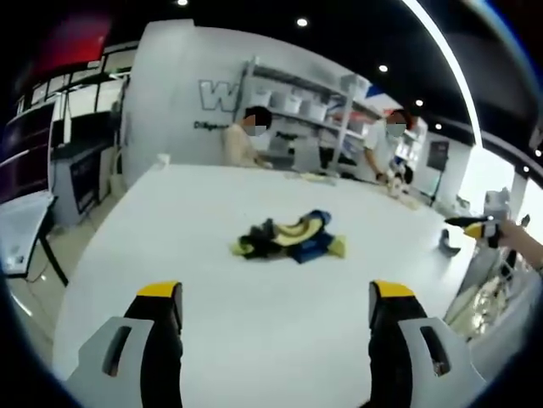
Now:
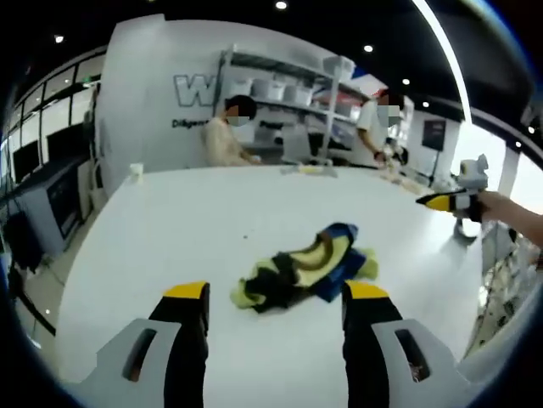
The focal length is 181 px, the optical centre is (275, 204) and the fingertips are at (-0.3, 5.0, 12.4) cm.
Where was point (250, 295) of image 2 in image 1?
[243, 246]
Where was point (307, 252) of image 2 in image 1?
[290, 227]
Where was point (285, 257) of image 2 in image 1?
[269, 222]
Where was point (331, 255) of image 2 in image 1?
[306, 230]
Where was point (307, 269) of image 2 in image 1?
[286, 235]
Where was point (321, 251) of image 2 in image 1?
[300, 227]
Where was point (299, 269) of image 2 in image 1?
[279, 233]
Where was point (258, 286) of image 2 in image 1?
[249, 239]
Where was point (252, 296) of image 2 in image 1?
[244, 246]
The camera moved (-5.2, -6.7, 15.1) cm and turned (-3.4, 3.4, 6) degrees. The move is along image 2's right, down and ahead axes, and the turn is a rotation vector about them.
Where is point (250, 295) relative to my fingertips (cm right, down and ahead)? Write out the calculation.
Match in image 1: (243, 246)
Lens distortion: too large to triangulate
Depth ≈ 27.7 cm
Right of the camera ≈ -4.2 cm
Down from the camera ≈ 15.3 cm
From the fingertips = (right, down, depth) − fingertips = (-4.2, 15.3, 27.7) − (-0.3, 5.0, 12.4) = (-3.9, 10.3, 15.3) cm
Between the fingers? no
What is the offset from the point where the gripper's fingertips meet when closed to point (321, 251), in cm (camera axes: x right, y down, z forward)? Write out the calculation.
Match in image 1: (300, 227)
Lens distortion: small
Corrected for the turn = (300, 227) rotated by (3.4, -3.4, -6) degrees = (291, 214)
Parallax in y = 214 − 251 = -37 px
Pixels from centre = 214 − 204 = 10 px
Depth = (focal length × move down − pixels from centre × move ahead) / parallax = (181 × (-6.7) − 10 × 15.1) / (-37) = (-1212.7 − 151) / (-37) = -1363.7 / (-37) = 36.9 cm
Right of the camera ≈ 9.8 cm
Down from the camera ≈ 9.9 cm
From the fingertips = (right, down, depth) − fingertips = (9.8, 9.9, 36.9) − (-0.3, 5.0, 12.4) = (10.1, 4.9, 24.5) cm
Between the fingers? no
